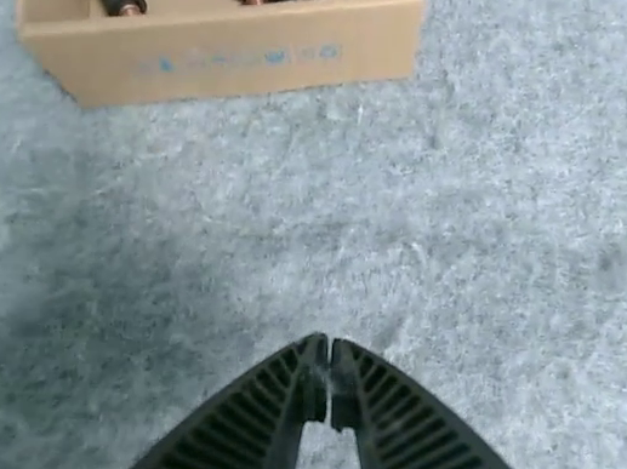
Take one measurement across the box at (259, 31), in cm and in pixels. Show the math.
True size ≈ 15.2 cm
Edges: (17, 31), (419, 31)
Size in pixels = 419 - 17 = 402 px
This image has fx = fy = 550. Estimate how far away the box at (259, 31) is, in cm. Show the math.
Depth = focal length × true size / size in pixels = 550 × 15.2 / 402 = 20.8 cm
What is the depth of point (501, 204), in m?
0.238
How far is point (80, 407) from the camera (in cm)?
20.7
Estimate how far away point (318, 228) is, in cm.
23.3
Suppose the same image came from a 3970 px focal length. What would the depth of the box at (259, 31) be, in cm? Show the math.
Depth = focal length × true size / size in pixels = 3970 × 15.2 / 402 = 150.1 cm
